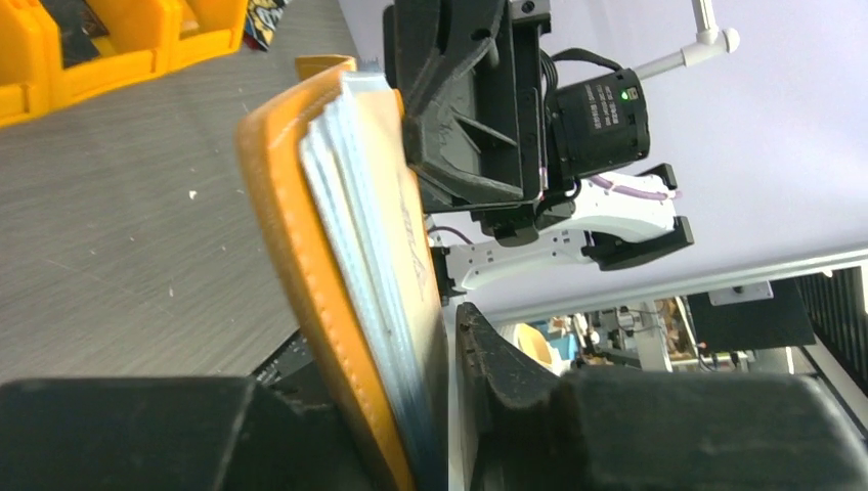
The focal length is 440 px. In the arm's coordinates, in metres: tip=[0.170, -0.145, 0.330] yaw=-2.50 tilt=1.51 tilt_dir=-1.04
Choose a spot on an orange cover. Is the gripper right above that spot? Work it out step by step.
Orange cover: at (375, 425)
Where the gripper would land: left of the image
Gap right in the image ≈ -0.058 m (measured in the arm's xy plane; from this camera angle, the point appears right of the landing spot)
Gap up in the image ≈ -0.052 m
Image right, in the arm's axes = (cos(yaw), sin(yaw)) = (cos(-2.50), sin(-2.50)) = (-0.801, -0.598)
Image up, in the arm's axes = (-sin(yaw), cos(yaw)) = (0.598, -0.801)
Move = gap right × image right + gap up × image up = -0.058 × (-0.801, -0.598) + (-0.052) × (0.598, -0.801) = (0.015, 0.076) m
Goal = tip + move = (0.170, -0.145) + (0.015, 0.076) = (0.185, -0.069) m
Length of the move = √(0.015² + 0.076²) = 0.077 m
Lined up (within 0.02 m)? 0.077 ≥ 0.02, so no
